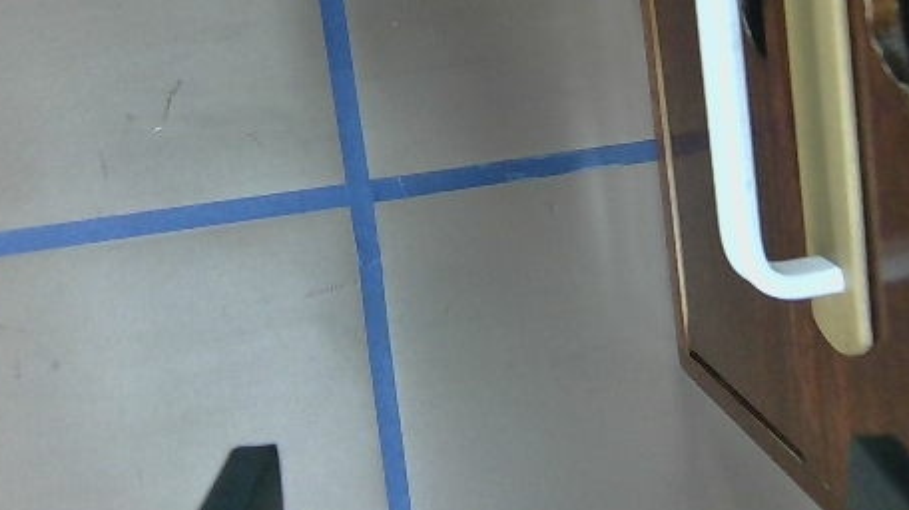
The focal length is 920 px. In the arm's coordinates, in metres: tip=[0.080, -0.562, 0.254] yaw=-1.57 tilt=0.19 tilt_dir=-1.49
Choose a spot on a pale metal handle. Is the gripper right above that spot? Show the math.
Pale metal handle: pixel (792, 279)
Going straight down, the gripper lands at: (412, 208)
Offset right in the picture ≈ 0.091 m
Offset up in the picture ≈ 0.003 m
Picture right, in the arm's axes = (cos(yaw), sin(yaw)) = (cos(-1.57), sin(-1.57)) = (0.001, -1.000)
Picture up, in the arm's axes = (-sin(yaw), cos(yaw)) = (1.000, 0.001)
Move = offset right * picture right + offset up * picture up = 0.091 * (0.001, -1.000) + 0.003 * (1.000, 0.001) = (0.003, -0.091) m
New position = tip + move = (0.080, -0.562) + (0.003, -0.091) = (0.083, -0.653) m
Length of the move = sqrt(0.003^2 + (-0.091)^2) = 0.091 m
Lined up (within 0.02 m)? 0.091 >= 0.02, so no
